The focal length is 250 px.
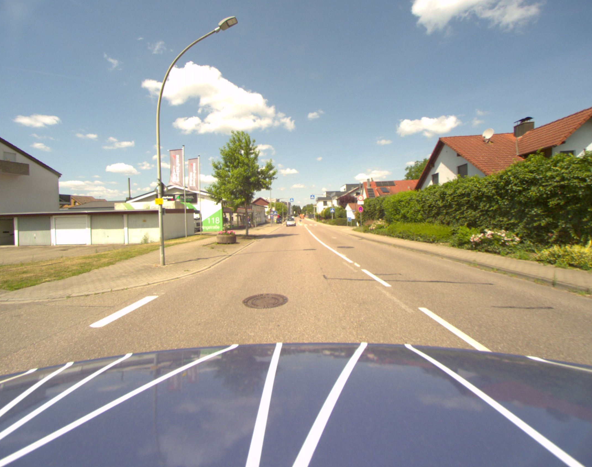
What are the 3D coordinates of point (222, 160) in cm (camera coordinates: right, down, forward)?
(-543, -533, 1774)

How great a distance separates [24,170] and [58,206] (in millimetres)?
5389

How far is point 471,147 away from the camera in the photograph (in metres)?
19.7

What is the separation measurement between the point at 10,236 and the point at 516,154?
39081 mm

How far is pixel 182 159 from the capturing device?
1838 cm

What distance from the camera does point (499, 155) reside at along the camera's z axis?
60.3 feet

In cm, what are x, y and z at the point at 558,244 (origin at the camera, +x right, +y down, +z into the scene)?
(779, 30, 808)

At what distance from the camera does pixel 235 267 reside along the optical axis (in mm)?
8770

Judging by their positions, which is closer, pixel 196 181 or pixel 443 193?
pixel 443 193

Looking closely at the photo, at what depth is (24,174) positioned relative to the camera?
22956 millimetres

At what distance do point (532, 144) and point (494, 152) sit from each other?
78.8 inches

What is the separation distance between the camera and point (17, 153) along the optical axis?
23.4 m

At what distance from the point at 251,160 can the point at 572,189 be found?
605 inches

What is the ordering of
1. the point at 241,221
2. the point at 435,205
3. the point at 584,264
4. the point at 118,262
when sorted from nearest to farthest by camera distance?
the point at 584,264
the point at 118,262
the point at 435,205
the point at 241,221

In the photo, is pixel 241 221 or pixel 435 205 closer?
pixel 435 205

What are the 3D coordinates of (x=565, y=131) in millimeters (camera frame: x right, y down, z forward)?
(16026, -6164, 15793)

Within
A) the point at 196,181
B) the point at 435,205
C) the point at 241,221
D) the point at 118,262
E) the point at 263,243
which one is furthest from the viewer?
the point at 241,221

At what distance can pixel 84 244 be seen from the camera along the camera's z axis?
56.3 feet

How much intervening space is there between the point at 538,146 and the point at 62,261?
27.1m

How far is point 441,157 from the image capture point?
898 inches

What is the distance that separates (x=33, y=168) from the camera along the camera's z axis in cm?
2484

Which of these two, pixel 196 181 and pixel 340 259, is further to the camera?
pixel 196 181

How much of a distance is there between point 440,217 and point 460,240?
3.73 metres
